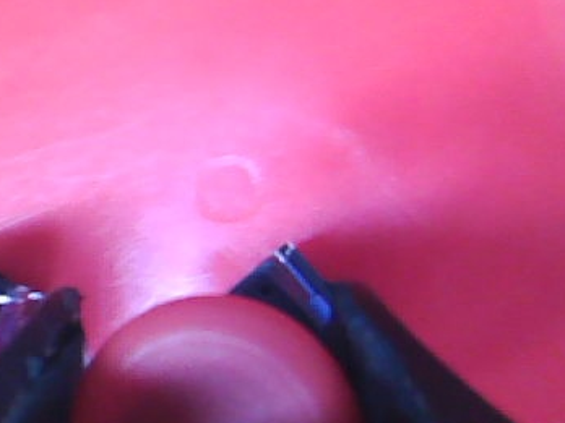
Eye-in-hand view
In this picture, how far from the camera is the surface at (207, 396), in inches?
3.7 in
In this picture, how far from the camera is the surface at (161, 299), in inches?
7.4 in
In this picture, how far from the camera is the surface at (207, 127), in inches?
7.5 in
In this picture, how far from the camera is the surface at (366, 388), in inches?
3.7 in
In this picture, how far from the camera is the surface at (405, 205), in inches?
7.3 in
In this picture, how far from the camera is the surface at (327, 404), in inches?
3.7 in
